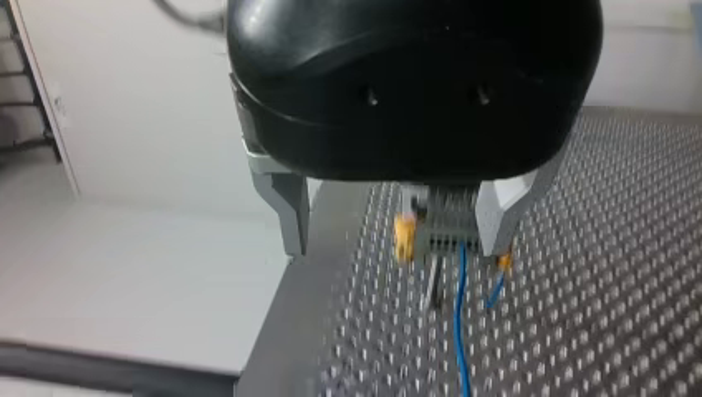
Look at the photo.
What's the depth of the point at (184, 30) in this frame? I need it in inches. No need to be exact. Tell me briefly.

The point at (184, 30) appears at a camera distance of 51 in.

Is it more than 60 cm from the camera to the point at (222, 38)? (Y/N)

Y

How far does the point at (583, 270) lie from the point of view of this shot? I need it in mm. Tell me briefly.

Along the camera's viewing axis, the point at (583, 270) is 472 mm out.

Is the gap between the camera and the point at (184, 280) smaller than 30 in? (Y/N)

N

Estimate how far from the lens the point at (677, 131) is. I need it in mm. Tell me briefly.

The camera is separated from the point at (677, 131) by 754 mm.

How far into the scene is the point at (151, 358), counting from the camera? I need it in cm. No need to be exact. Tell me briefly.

From the viewpoint of this photo, the point at (151, 358) is 120 cm away.

